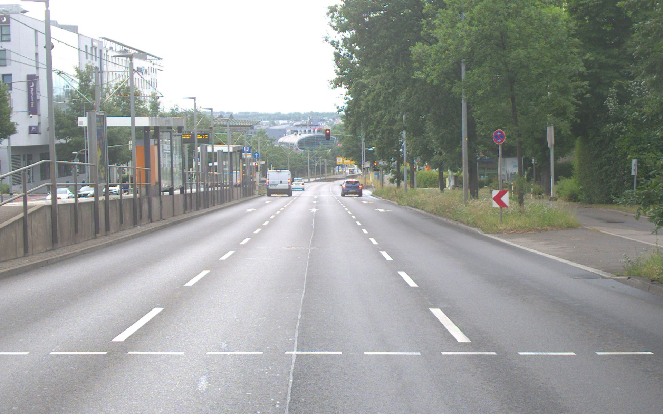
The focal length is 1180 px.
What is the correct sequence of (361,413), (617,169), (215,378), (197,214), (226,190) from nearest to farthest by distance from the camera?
(361,413)
(215,378)
(197,214)
(617,169)
(226,190)

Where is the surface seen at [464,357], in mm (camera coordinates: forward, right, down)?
(10536, 1207, 1371)

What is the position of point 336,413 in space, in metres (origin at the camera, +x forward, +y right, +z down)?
(7.96, 0.05, 1.41)

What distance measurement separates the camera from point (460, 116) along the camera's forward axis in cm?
4762

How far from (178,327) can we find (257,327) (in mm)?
842

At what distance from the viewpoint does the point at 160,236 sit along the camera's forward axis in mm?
32174

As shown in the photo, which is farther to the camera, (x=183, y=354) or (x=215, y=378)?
(x=183, y=354)

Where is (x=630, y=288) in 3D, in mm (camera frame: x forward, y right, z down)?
(17387, 4431, 1246)

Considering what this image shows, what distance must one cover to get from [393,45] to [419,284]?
2670cm

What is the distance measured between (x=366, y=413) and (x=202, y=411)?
1111 millimetres

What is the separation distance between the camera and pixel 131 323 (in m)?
12.9

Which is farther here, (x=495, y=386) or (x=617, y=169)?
(x=617, y=169)

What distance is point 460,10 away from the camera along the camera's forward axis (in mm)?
37505

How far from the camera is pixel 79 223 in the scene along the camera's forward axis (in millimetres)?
26335

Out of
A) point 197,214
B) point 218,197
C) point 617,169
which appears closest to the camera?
point 197,214

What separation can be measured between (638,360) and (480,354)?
1405 millimetres

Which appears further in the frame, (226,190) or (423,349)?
(226,190)

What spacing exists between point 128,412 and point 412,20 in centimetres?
3759

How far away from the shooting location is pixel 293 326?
12758mm

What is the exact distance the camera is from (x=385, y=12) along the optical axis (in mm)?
44439

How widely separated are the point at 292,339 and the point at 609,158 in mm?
40576

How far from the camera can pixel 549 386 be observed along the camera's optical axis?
907 centimetres

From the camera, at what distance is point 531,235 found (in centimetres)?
3235
